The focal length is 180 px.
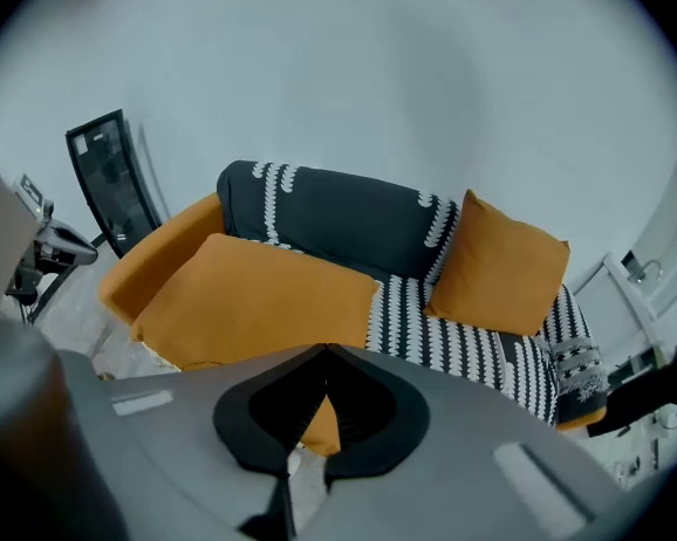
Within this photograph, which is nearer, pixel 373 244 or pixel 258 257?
pixel 258 257

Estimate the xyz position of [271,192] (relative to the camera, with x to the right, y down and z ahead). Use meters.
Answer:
(-0.243, -0.283, 0.586)

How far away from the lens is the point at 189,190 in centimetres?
73.6

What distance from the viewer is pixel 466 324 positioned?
50.9 centimetres

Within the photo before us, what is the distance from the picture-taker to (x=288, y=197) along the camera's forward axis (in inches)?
22.96

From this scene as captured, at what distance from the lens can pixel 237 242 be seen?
393mm

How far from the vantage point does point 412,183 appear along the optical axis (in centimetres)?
52.5

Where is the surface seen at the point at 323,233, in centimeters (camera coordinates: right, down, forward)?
(-5.3, -13.3, 63.0)

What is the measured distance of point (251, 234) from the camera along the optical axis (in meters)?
0.70

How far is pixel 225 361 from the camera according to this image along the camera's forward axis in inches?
9.45

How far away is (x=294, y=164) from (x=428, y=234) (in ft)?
1.72

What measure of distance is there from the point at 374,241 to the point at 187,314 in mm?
559

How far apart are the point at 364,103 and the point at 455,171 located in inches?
13.56

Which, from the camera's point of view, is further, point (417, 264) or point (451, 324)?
point (417, 264)

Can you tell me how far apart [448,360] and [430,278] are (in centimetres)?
30.5

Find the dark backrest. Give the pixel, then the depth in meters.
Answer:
(344, 220), 0.589 meters

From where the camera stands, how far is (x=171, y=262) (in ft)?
1.50

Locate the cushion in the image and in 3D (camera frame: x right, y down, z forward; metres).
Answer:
[248, 301], at (-0.167, 0.059, 0.307)
